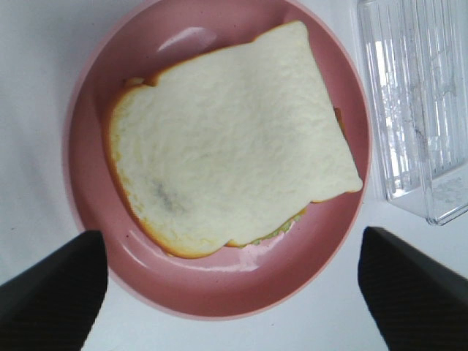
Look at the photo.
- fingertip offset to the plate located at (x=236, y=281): right: 0.4cm, down: 9.7cm, forward: 10.5cm
